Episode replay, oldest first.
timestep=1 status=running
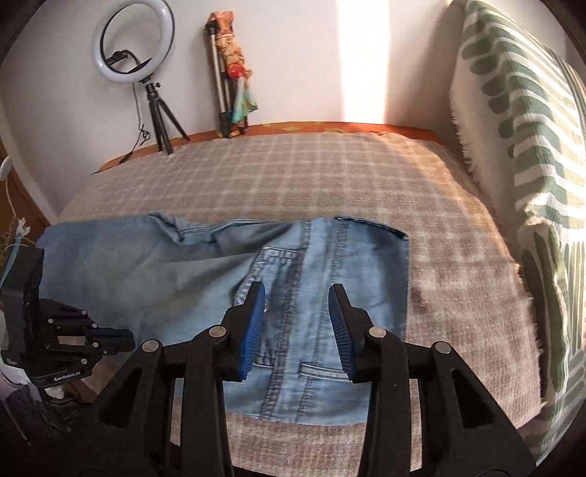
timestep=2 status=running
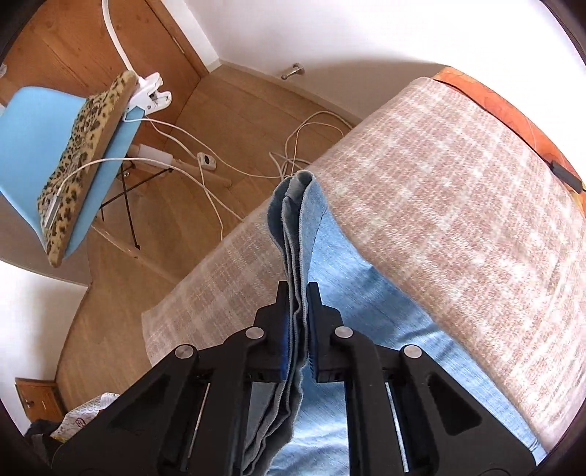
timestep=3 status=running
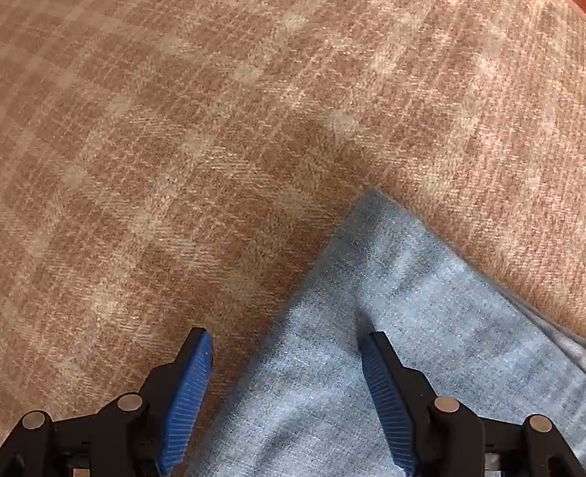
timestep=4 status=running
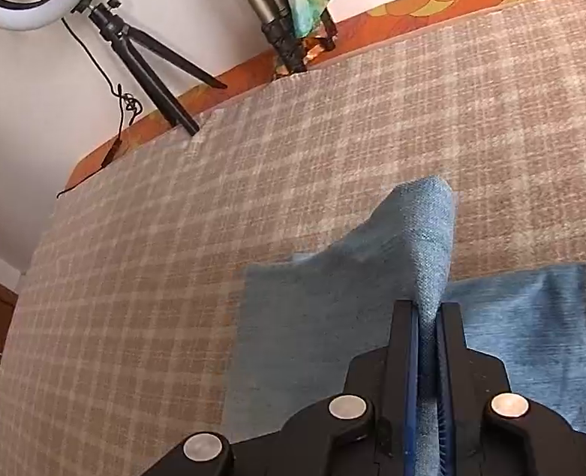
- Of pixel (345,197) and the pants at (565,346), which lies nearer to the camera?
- The pants at (565,346)
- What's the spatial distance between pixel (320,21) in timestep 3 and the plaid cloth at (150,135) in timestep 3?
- 13.4 cm
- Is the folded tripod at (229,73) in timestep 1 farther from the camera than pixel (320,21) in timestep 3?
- Yes
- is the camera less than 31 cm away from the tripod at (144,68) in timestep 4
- No
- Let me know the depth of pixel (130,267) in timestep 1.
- 26.9 cm
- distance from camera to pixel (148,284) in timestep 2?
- 68.8 cm
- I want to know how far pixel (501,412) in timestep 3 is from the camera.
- 15.9 cm
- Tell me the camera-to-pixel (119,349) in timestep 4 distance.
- 44.7 cm
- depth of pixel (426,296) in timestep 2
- 15.9 cm
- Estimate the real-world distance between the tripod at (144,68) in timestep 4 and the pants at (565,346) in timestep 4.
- 52.4 cm
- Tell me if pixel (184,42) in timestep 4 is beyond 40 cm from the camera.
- Yes
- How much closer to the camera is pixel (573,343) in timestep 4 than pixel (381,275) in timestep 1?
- 4.5 cm
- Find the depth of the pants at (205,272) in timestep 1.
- 22.8 cm
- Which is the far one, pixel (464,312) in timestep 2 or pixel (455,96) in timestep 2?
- Pixel (455,96) in timestep 2
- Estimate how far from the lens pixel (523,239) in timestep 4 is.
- 24.5 cm
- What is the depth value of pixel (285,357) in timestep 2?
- 6.8 cm
